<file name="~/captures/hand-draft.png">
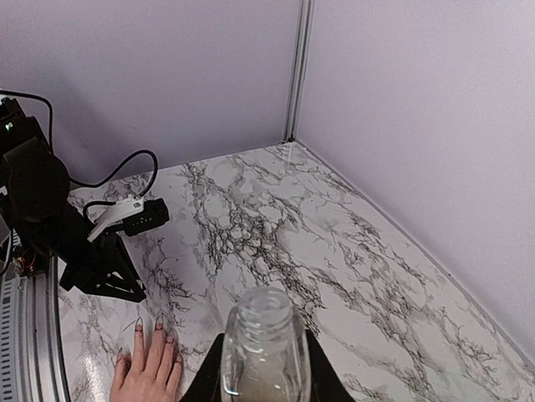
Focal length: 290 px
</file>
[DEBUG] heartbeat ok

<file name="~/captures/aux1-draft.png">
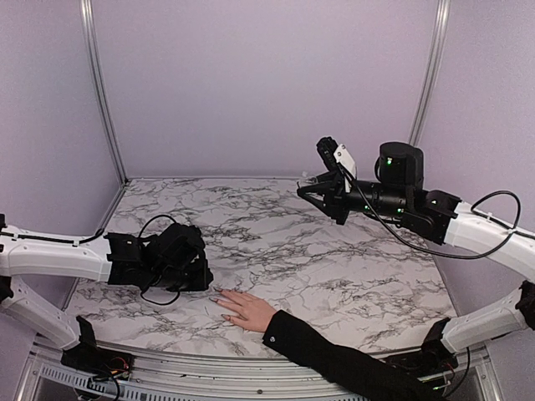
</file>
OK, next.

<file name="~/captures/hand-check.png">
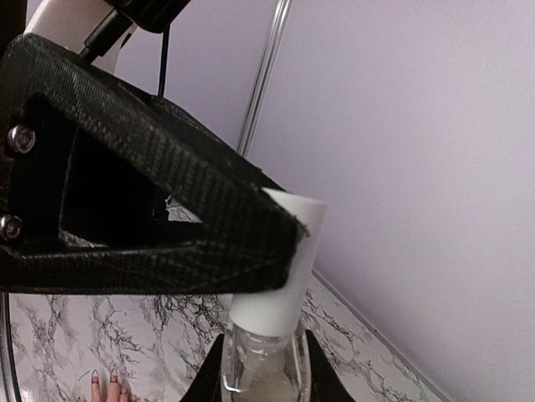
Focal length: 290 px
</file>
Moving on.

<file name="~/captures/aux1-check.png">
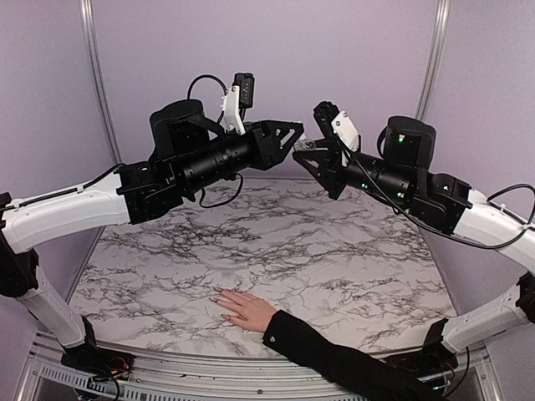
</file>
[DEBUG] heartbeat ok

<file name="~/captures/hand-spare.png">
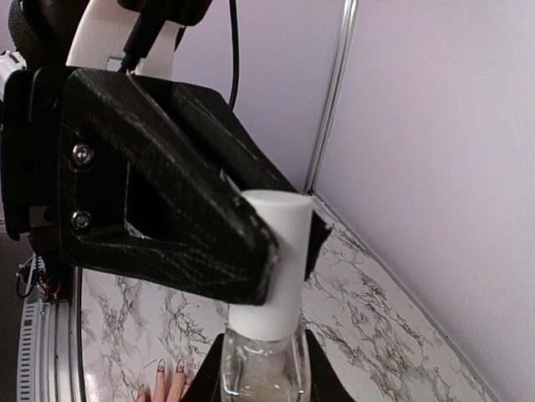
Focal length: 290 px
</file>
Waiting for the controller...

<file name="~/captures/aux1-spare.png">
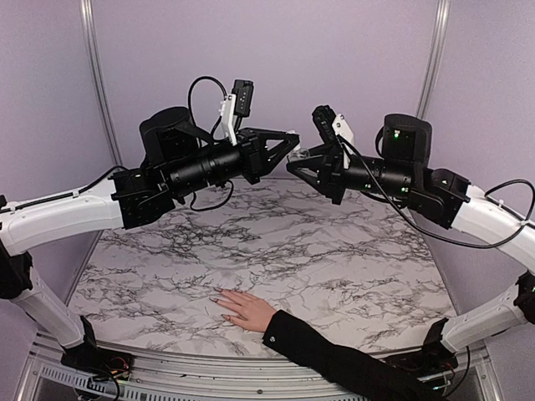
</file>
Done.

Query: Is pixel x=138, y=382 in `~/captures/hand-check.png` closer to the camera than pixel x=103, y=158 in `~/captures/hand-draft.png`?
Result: yes
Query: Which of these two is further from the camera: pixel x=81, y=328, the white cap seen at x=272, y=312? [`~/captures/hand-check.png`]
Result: pixel x=81, y=328
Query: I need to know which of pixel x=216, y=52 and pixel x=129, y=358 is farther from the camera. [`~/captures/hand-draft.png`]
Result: pixel x=216, y=52
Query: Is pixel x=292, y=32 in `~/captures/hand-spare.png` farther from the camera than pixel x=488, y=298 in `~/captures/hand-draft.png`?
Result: yes
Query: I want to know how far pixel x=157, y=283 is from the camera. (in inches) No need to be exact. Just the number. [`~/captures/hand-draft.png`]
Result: 18
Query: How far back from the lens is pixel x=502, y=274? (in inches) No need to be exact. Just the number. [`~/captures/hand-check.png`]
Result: 16
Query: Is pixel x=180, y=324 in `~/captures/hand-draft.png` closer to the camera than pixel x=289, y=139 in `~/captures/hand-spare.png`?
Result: yes
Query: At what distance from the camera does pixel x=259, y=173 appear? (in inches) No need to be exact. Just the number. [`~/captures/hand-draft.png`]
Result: 29
